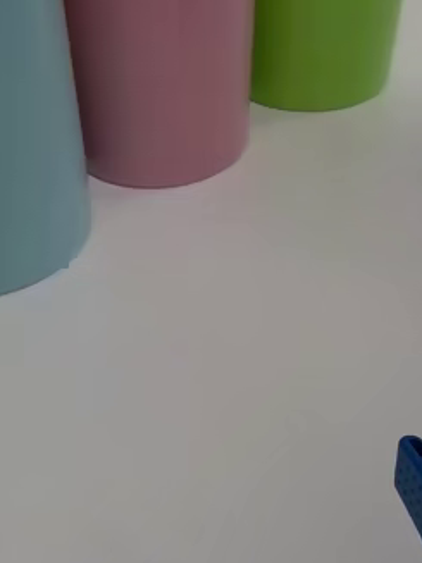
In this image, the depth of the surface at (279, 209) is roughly 19.7 in.
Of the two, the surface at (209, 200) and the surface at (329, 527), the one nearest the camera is the surface at (329, 527).
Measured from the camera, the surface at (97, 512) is 12.6 in away.
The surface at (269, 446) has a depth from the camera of 13.6 in.
